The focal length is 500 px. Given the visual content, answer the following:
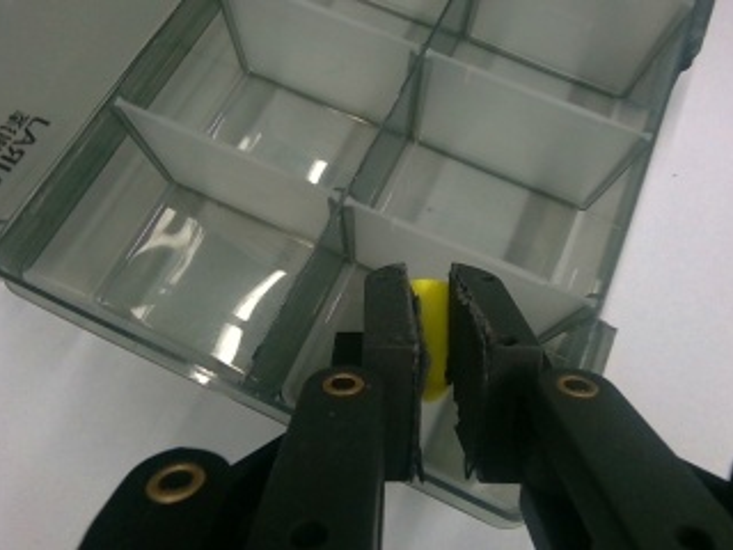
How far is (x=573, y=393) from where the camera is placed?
6.8cm

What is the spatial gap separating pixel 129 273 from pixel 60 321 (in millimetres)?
24

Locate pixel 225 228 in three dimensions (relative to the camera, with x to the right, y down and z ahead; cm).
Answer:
(-4.4, -1.5, 16.0)

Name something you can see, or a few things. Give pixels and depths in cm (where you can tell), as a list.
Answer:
- divider wall (450, 246)
- lid (3, 143): 15.2 cm

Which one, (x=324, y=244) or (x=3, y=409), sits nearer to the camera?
(x=324, y=244)

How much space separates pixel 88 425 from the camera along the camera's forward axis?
143 millimetres

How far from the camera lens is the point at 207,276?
15.5 cm

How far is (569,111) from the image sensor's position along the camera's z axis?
0.419 ft

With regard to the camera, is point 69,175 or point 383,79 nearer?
point 69,175

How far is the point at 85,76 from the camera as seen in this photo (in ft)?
0.537

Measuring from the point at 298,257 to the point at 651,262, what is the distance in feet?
0.377

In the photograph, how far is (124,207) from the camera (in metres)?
0.160

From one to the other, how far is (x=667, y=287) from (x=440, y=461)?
0.303 ft

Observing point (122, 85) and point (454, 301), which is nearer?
point (454, 301)

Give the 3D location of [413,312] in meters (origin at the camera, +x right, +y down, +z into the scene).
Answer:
(0.008, 0.007, 0.087)

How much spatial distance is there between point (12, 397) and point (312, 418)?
0.414ft

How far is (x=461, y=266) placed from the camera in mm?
98

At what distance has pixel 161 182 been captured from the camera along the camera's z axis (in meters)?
0.163
